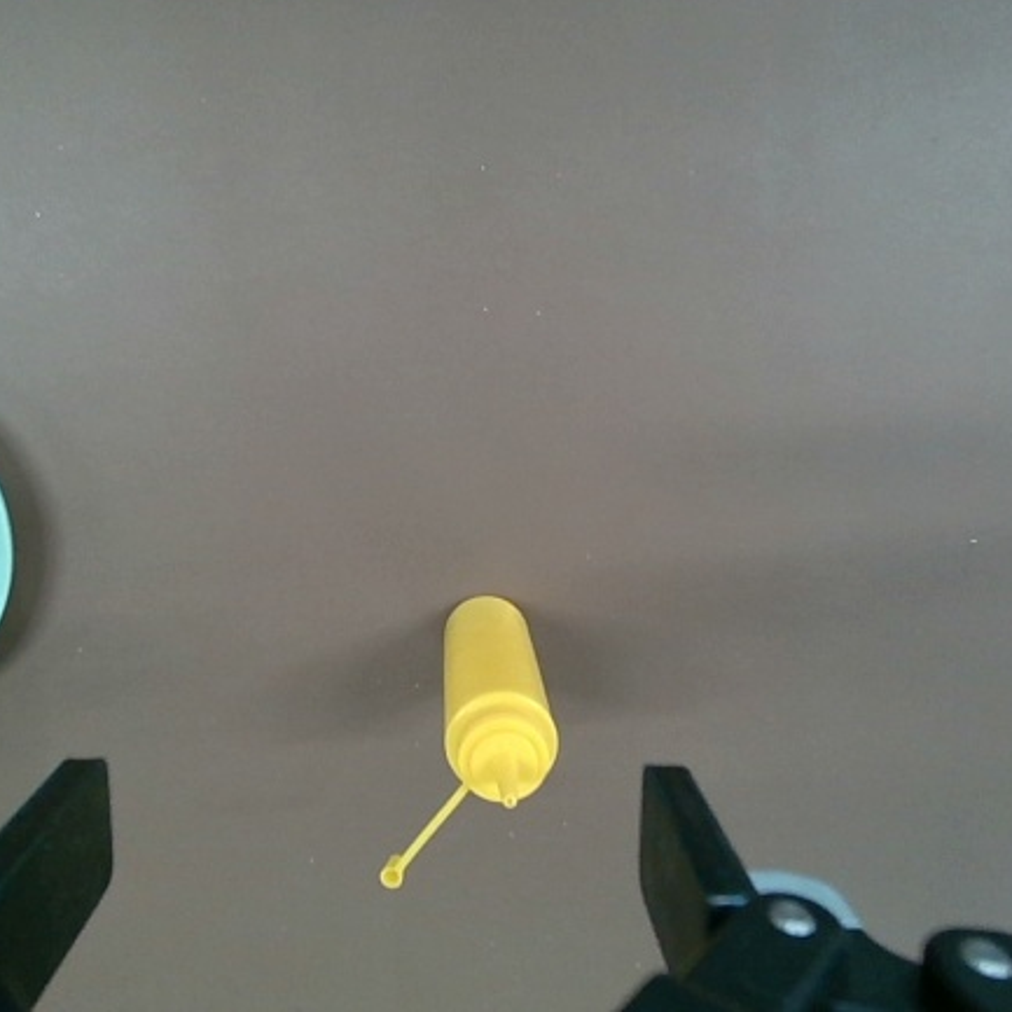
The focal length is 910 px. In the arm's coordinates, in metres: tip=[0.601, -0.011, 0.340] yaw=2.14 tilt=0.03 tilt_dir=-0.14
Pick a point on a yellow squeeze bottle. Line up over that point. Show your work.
Yellow squeeze bottle: pixel (501, 730)
Where the gripper would land: (429, 477)
Error right in the picture ≈ 0.032 m
Error up in the picture ≈ -0.083 m
Picture right, in the arm's axes = (cos(yaw), sin(yaw)) = (cos(2.14), sin(2.14)) = (-0.539, 0.842)
Picture up, in the arm's axes = (-sin(yaw), cos(yaw)) = (-0.842, -0.539)
Move = error right * picture right + error up * picture up = 0.032 * (-0.539, 0.842) + (-0.083) * (-0.842, -0.539) = (0.053, 0.072) m
Goal = tip + move = (0.601, -0.011) + (0.053, 0.072) = (0.654, 0.061) m
Length of the move = sqrt(0.053^2 + 0.072^2) = 0.089 m
Lined up before the move (within 0.02 m)? 0.089 >= 0.02, so no
